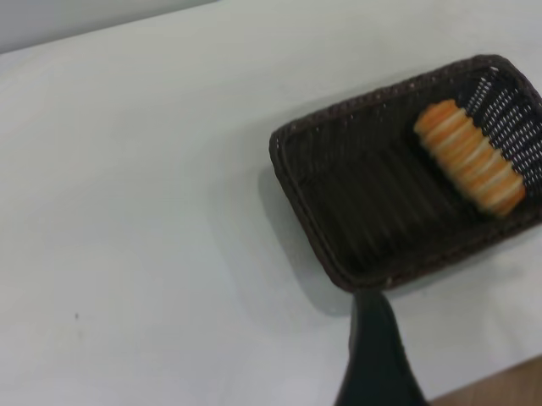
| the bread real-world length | 14.5 centimeters |
